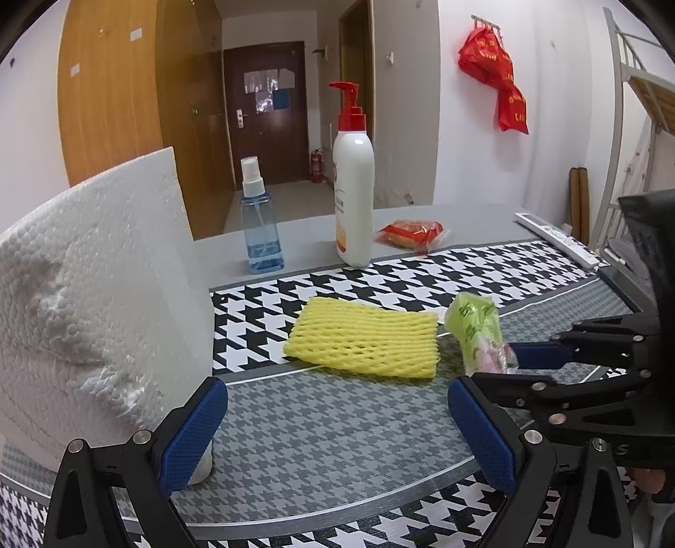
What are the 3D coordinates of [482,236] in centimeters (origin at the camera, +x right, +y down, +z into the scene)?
(22.3, -6.3, 38.2)

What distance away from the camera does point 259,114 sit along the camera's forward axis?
9.967 ft

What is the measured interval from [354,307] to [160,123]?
124.8 centimetres

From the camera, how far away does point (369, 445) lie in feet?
0.464

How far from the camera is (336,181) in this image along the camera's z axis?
27.2cm

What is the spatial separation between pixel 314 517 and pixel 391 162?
186.3cm

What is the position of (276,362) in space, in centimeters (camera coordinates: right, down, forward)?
(-4.7, 6.7, 19.9)

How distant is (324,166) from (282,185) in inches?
24.42

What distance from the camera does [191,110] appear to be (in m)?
1.384

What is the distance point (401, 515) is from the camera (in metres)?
0.101

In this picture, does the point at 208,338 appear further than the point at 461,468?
Yes

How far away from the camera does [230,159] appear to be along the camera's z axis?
10.493ft

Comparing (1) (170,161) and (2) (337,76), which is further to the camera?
(2) (337,76)

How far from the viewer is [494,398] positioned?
0.400ft

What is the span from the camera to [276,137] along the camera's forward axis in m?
3.275

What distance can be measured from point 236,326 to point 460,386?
19.8cm

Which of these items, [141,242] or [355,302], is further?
[355,302]
